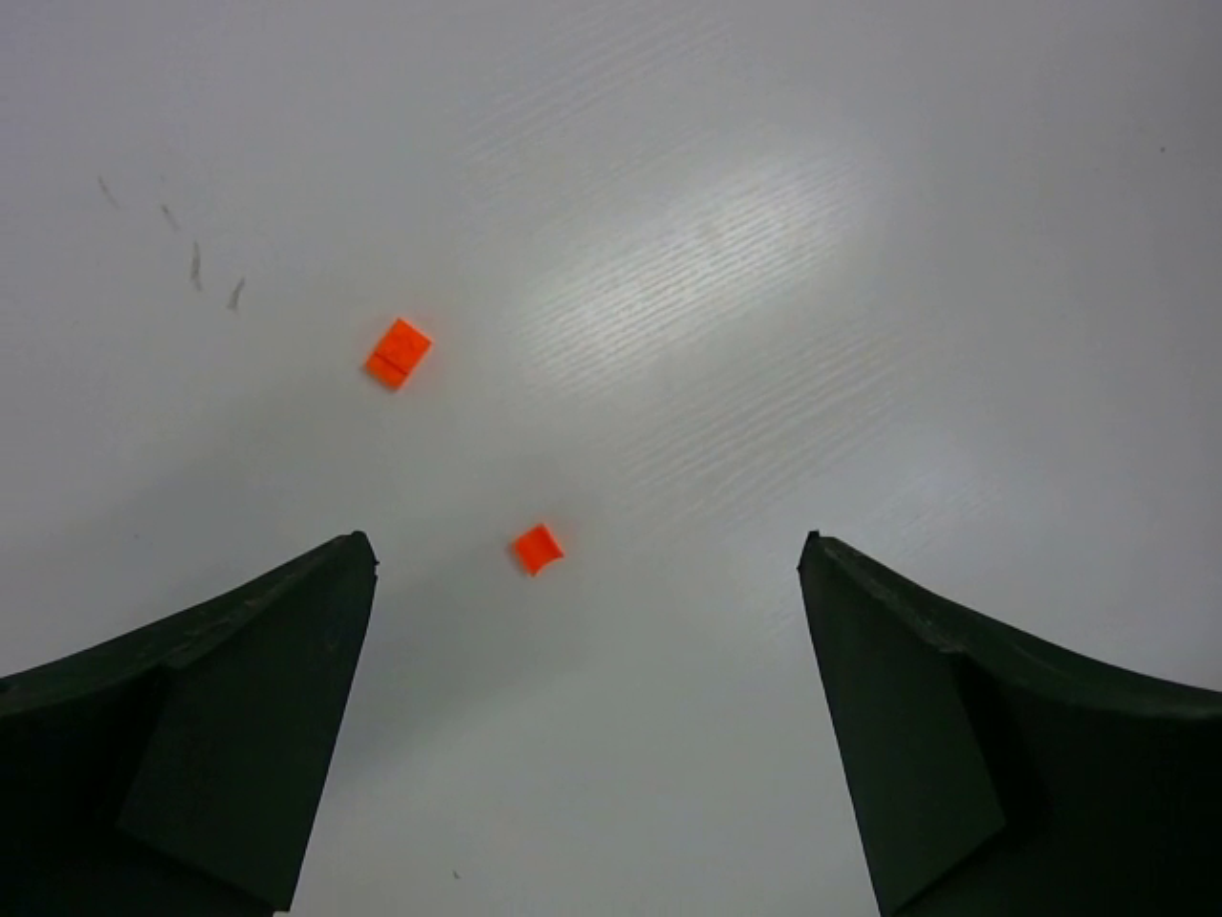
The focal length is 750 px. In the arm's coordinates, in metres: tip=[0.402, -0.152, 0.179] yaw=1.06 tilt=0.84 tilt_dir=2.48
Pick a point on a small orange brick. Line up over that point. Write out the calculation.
Small orange brick: at (537, 549)
Where the gripper would land: (534, 488)
Gap right in the picture ≈ 0.002 m
Gap up in the picture ≈ -0.025 m
Picture right, in the arm's axes = (cos(yaw), sin(yaw)) = (cos(1.06), sin(1.06)) = (0.489, 0.872)
Picture up, in the arm's axes = (-sin(yaw), cos(yaw)) = (-0.872, 0.489)
Move = gap right × picture right + gap up × picture up = 0.002 × (0.489, 0.872) + (-0.025) × (-0.872, 0.489) = (0.023, -0.010) m
Target = tip + move = (0.402, -0.152) + (0.023, -0.010) = (0.425, -0.162) m
Length of the move = √(0.023² + (-0.010)²) = 0.025 m
Lined up before moving (within 0.02 m)? 0.025 ≥ 0.02, so no
